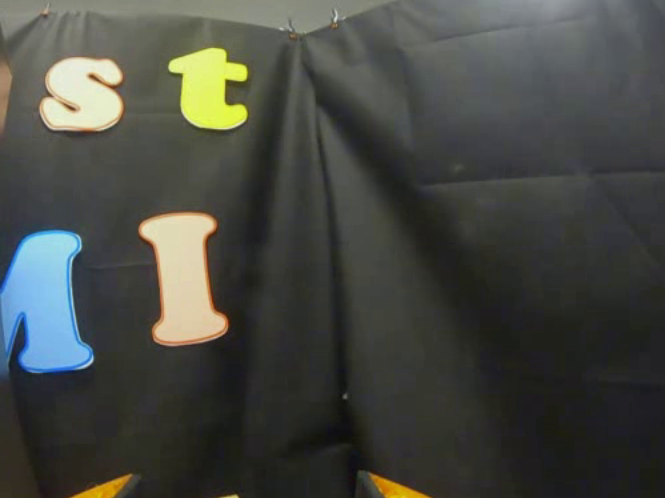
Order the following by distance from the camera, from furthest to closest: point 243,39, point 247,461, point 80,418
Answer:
point 243,39, point 247,461, point 80,418

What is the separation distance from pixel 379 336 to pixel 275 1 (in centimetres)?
124.4

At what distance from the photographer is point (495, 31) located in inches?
29.85

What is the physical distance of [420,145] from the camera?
0.83 metres

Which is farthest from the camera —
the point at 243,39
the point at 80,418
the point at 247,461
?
the point at 243,39

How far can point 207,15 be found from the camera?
3.499 feet

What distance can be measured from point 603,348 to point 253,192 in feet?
2.61

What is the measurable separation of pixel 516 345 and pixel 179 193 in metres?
0.75

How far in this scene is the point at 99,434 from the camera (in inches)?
25.87

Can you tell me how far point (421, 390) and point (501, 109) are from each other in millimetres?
632

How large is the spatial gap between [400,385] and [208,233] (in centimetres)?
53.4

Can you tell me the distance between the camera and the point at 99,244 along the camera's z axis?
2.452 feet

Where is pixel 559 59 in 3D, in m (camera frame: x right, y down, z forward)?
(0.461, -0.432, 0.675)

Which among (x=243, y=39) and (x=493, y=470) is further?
(x=243, y=39)

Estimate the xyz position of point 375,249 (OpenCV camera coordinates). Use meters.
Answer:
(0.088, 0.000, 0.870)

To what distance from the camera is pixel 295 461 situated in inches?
33.21

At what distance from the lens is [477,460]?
0.68m

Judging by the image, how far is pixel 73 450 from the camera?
24.35 inches

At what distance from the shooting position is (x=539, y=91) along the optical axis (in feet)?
2.30

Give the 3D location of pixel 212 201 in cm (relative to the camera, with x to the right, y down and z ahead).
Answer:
(-25.8, -12.2, 90.1)

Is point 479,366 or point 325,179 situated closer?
point 479,366

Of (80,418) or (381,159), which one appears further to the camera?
(381,159)

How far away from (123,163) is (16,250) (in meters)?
0.31
